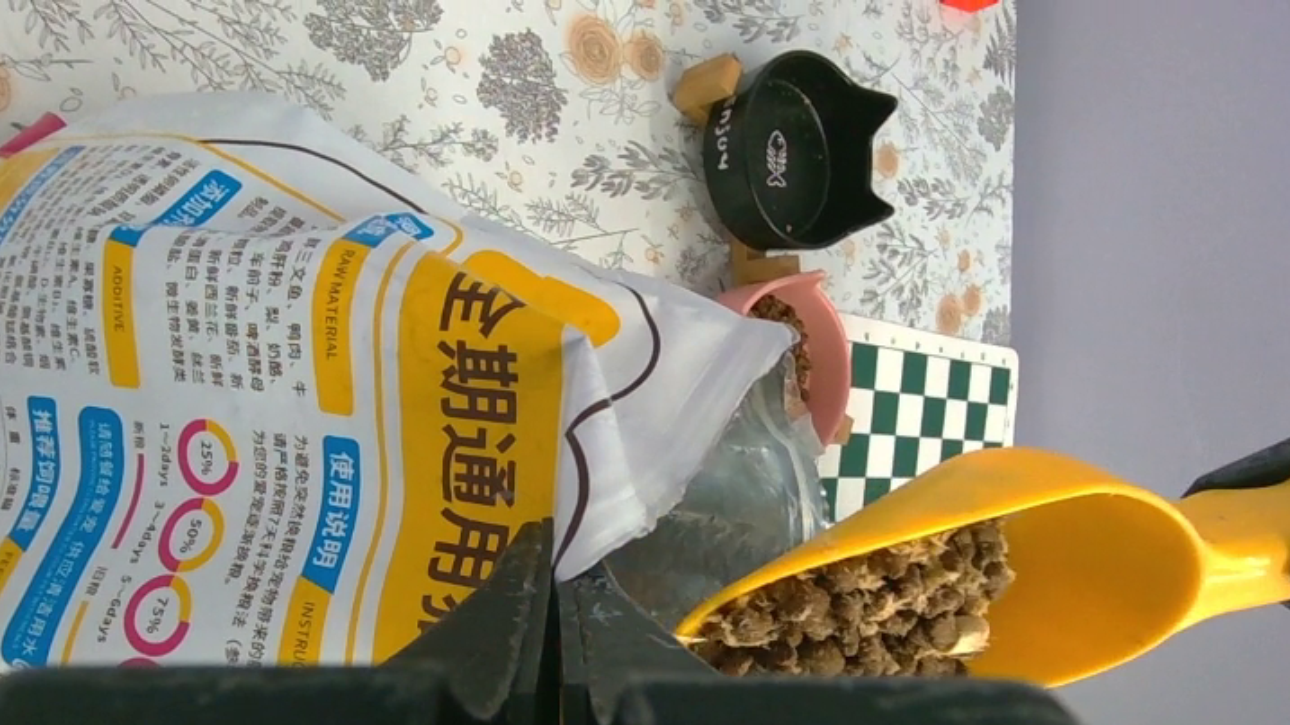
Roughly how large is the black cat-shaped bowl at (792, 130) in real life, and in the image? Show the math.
Actual size: about 12.5 cm
Edges: (799, 51), (799, 247)
Apparent size = 247 - 51 = 196 px
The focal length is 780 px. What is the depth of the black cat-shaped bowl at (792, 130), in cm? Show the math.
Distance = focal length * actual size / apparent size = 780 * 12.5 / 196 = 49.7 cm
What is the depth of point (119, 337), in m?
0.18
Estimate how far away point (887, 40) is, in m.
0.62
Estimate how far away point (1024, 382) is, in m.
0.80
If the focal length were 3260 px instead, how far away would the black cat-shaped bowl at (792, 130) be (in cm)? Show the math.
Distance = focal length * actual size / apparent size = 3260 * 12.5 / 196 = 207.9 cm
